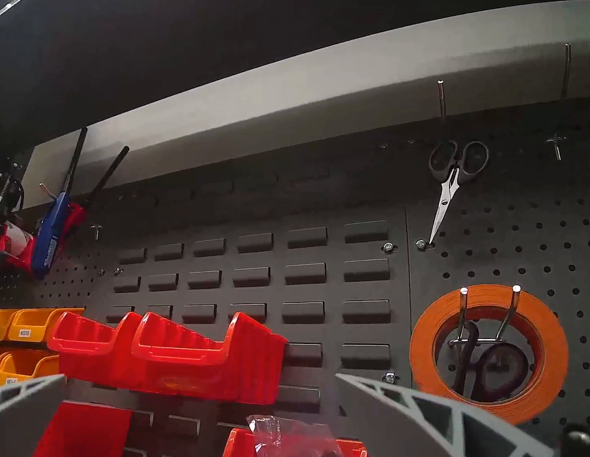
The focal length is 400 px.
> Pixel (17, 282) farther than pixel (48, 374) by (centimetres)? Spell it out.
twenty centimetres
> How far is pixel (259, 295) from me, looking through this camera (centimetres)? Spell it out.
fifty-one centimetres
> Which of pixel (58, 109) and pixel (381, 142) is the camera farther from?
pixel (58, 109)
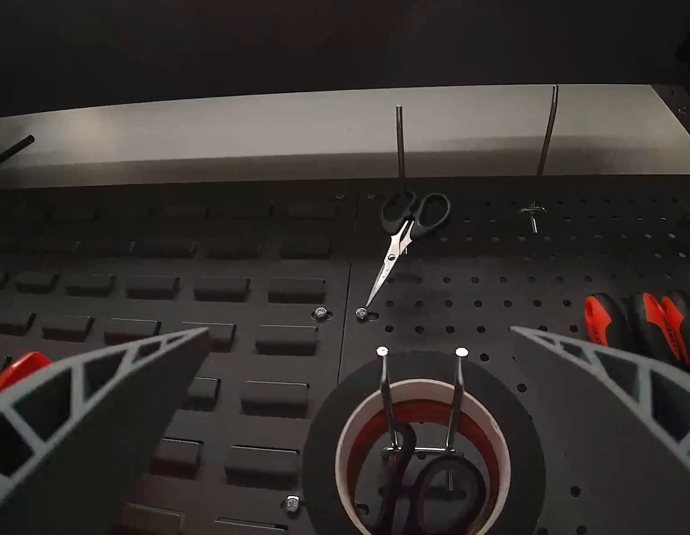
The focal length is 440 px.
> How far is the scissors located at (416, 491) from me, looking through this camera (centimetres)? Spell it out.
twenty-six centimetres
> Which of pixel (559, 158) and pixel (491, 461) is the camera farther from?
pixel (559, 158)
